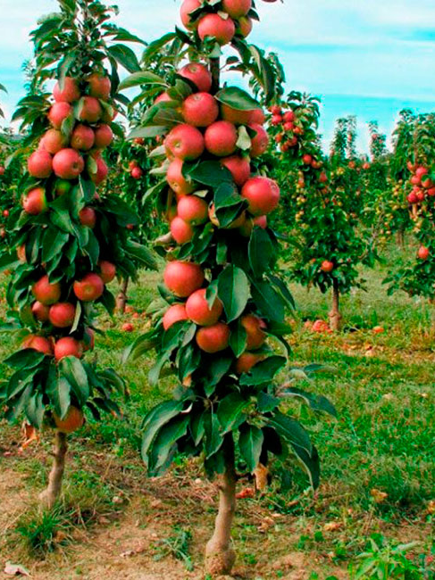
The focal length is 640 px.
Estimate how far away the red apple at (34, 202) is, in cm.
281.4
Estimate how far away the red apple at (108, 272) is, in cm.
291.6
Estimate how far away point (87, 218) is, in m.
2.81
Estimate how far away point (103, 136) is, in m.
2.80
